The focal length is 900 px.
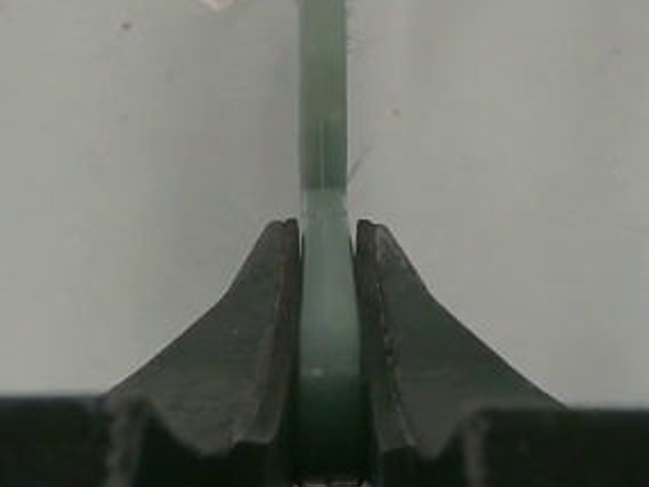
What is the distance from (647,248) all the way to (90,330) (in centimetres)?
25.7

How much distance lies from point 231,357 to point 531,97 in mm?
336

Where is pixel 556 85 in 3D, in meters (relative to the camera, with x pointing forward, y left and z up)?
(0.401, -0.105, 0.073)

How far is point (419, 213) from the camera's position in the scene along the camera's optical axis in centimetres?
40.8

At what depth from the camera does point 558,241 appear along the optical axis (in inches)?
15.60

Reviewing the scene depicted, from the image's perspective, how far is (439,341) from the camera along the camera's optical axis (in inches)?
3.81

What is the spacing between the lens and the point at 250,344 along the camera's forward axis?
0.315 ft

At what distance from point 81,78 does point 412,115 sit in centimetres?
16.7

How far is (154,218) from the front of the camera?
1.410 feet

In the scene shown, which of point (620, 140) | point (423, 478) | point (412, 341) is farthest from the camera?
point (620, 140)

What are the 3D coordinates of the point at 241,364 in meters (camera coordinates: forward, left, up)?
(0.090, 0.008, -0.012)

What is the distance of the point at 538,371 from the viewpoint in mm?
394

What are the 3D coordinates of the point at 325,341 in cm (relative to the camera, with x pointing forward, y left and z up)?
(10.7, 0.0, -1.1)

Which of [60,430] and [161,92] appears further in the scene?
[161,92]

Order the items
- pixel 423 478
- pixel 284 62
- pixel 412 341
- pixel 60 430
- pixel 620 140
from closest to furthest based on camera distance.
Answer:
pixel 60 430
pixel 423 478
pixel 412 341
pixel 620 140
pixel 284 62

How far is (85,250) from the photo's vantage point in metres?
0.43

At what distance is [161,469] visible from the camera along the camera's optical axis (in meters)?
0.04

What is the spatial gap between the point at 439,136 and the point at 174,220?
0.430 feet

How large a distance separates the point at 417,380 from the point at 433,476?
3.3 centimetres

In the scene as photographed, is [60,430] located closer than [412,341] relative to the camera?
Yes

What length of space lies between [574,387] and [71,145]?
0.26 metres

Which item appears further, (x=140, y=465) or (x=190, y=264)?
(x=190, y=264)

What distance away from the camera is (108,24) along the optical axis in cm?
44.3
